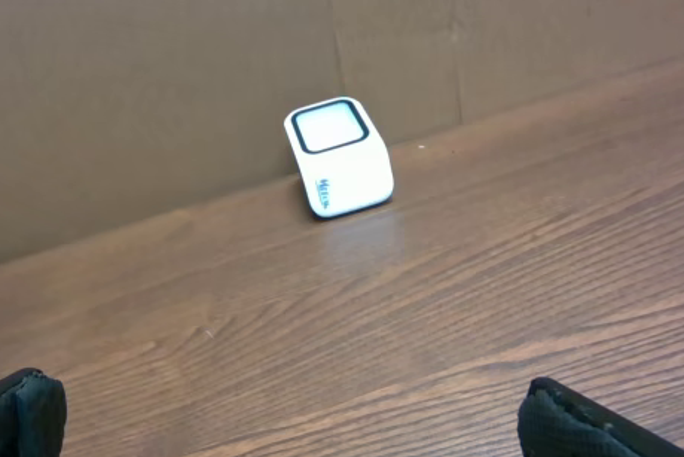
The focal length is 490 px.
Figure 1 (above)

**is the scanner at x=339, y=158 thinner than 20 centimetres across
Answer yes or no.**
Yes.

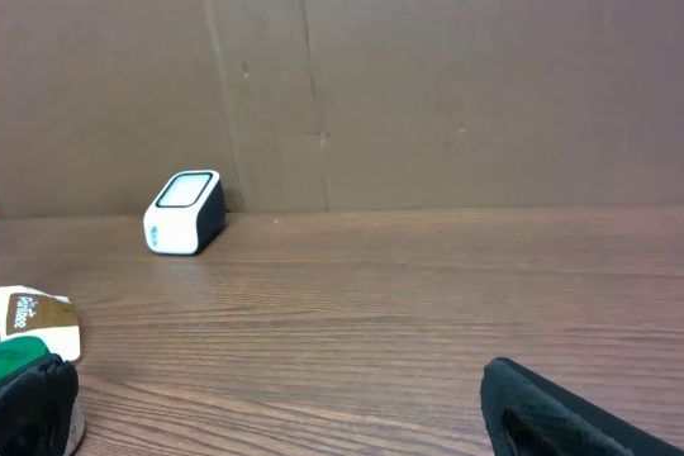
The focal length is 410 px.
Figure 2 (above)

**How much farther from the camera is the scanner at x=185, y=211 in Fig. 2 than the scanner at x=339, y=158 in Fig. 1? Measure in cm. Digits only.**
9.6

